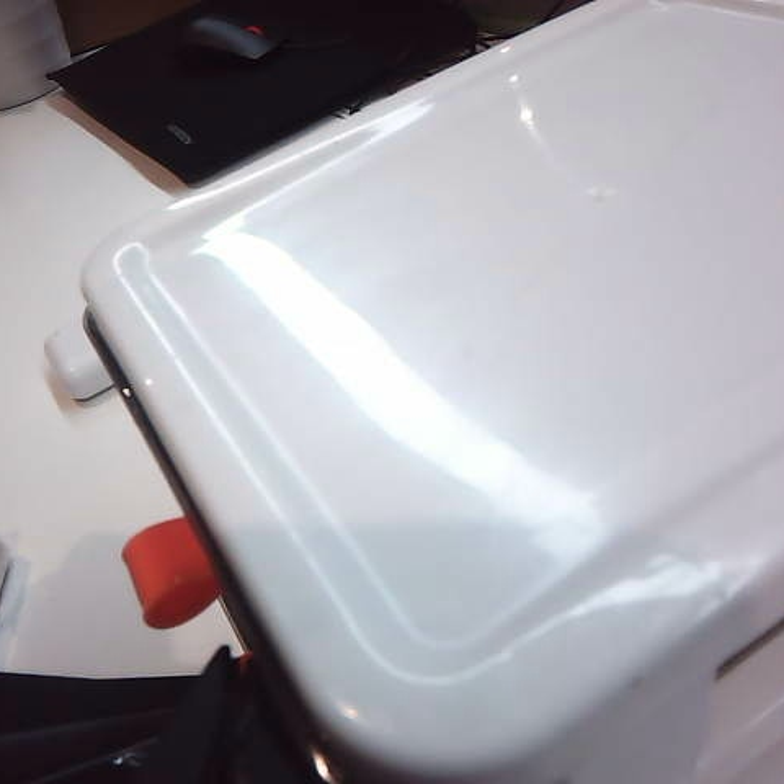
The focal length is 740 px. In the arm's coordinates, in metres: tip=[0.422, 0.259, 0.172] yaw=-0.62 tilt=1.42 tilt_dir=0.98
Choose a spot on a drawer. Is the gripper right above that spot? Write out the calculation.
Drawer: pixel (469, 410)
Spot straight below the gripper: (245, 678)
Offset right in the picture: about 0.032 m
Offset up in the picture: about 0.027 m
Picture right, in the arm's axes = (cos(yaw), sin(yaw)) = (cos(-0.62), sin(-0.62)) = (0.814, -0.581)
Picture up, in the arm's axes = (-sin(yaw), cos(yaw)) = (0.581, 0.814)
Move = offset right * picture right + offset up * picture up = 0.032 * (0.814, -0.581) + 0.027 * (0.581, 0.814) = (0.042, 0.003) m
Goal = tip + move = (0.422, 0.259) + (0.042, 0.003) = (0.464, 0.262) m
Distance to move = sqrt(0.042^2 + 0.003^2) = 0.042 m
Lined up (within 0.02 m)? 0.042 >= 0.02, so no
